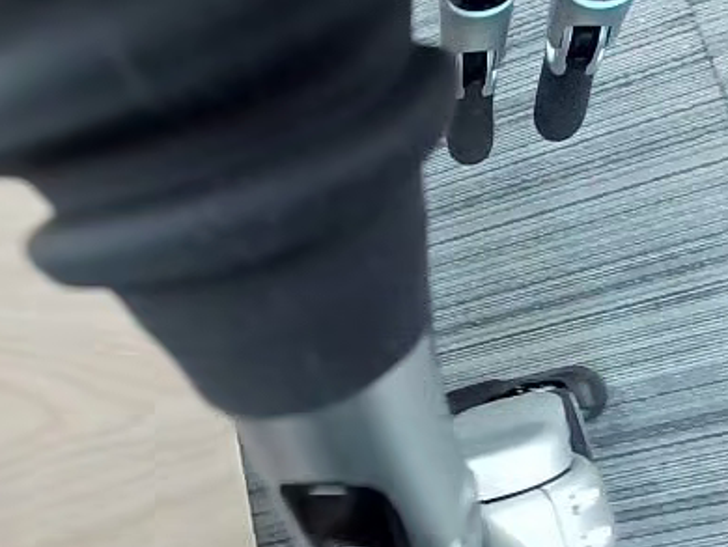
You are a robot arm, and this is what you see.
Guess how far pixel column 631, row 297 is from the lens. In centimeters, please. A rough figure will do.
56 cm
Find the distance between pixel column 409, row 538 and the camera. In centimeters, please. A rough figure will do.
7 cm
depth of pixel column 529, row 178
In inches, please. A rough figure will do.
24 in
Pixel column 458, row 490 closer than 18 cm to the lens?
yes
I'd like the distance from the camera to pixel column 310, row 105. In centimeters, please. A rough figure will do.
5 cm
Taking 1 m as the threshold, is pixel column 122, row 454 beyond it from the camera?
no
